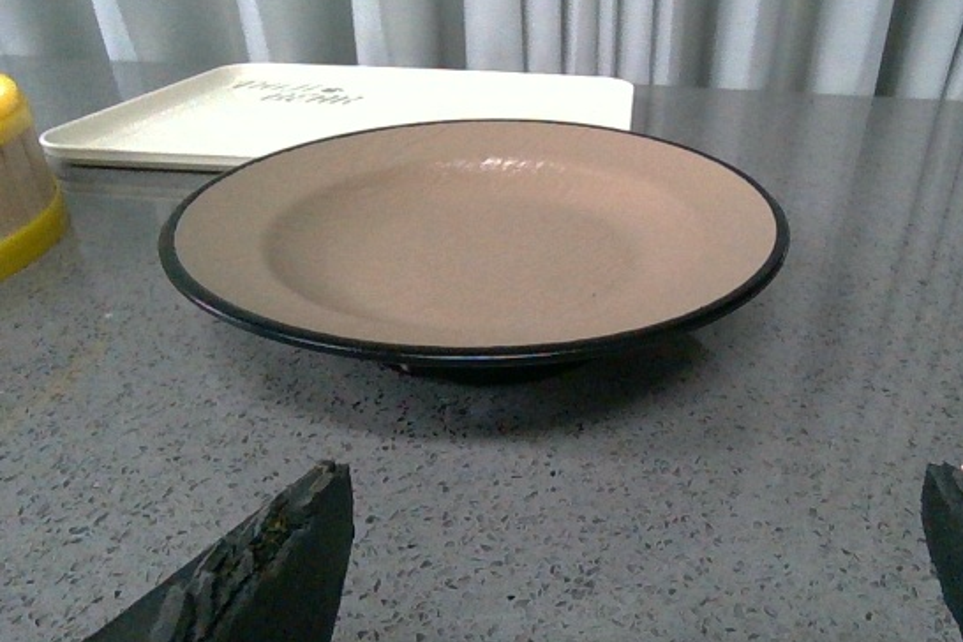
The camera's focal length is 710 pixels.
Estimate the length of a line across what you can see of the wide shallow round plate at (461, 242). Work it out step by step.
True size: about 20.6 cm
Edges: (161, 243), (785, 243)
Size in pixels = 785 - 161 = 624 px
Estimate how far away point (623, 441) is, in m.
0.221
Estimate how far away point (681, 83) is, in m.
0.699
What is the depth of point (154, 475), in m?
0.206
